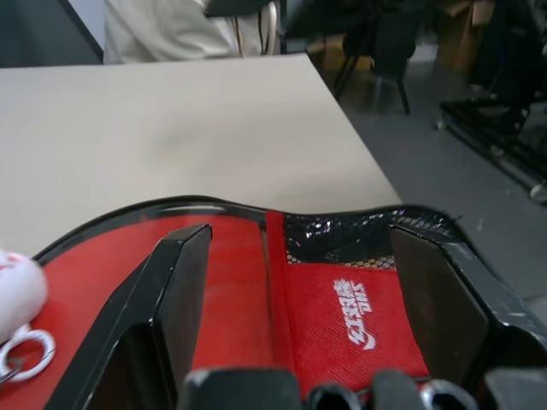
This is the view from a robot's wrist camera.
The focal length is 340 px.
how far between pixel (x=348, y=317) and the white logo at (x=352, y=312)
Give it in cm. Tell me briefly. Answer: Straight line: 0.4 cm.
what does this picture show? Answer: a close view past black gripper jaws of a red and black pouch with a mesh section, lying by a pale tabletop with a grey floor and some furniture behind.
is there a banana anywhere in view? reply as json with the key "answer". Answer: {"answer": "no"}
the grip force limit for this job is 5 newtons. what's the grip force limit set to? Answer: the grip force limit is 5 newtons.
